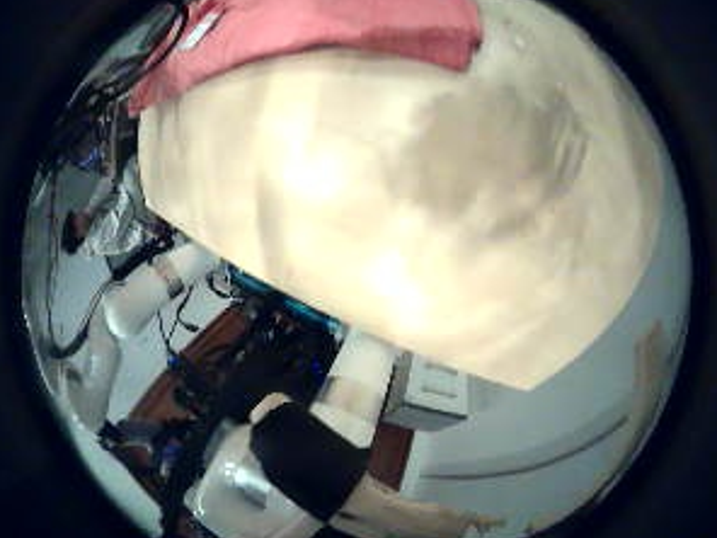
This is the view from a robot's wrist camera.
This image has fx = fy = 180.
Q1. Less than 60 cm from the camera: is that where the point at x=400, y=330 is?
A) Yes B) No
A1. A

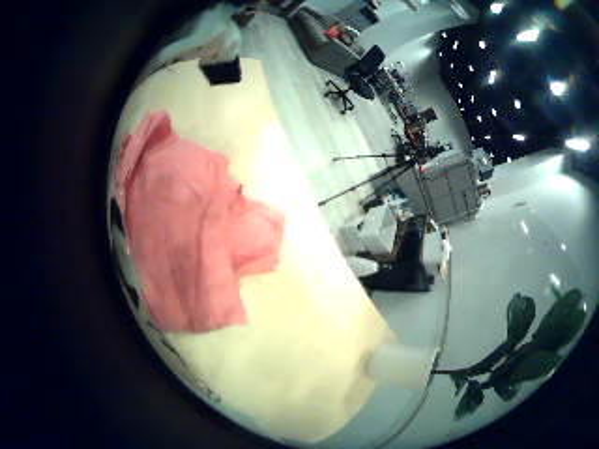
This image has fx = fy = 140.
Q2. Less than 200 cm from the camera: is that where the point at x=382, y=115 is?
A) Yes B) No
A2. B

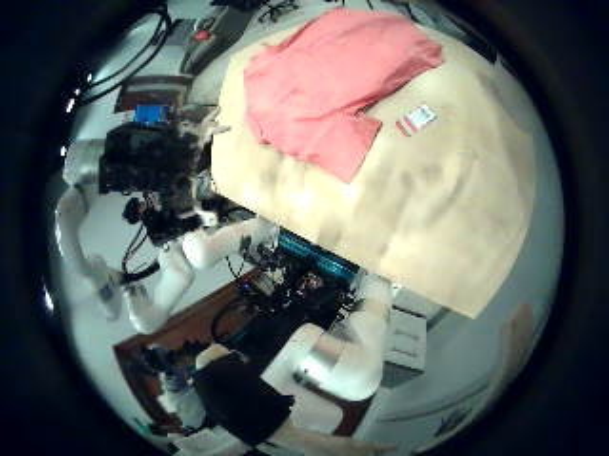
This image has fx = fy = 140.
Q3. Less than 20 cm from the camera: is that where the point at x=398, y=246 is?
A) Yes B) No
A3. B

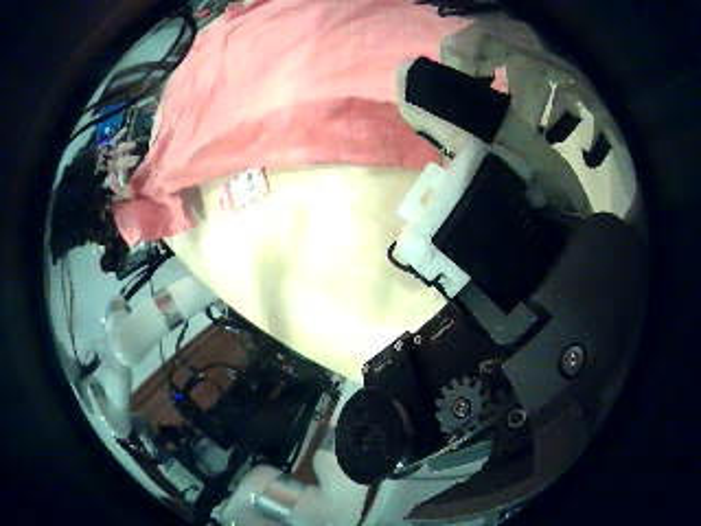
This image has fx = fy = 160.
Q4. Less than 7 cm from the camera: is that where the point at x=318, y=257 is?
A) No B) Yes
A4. A

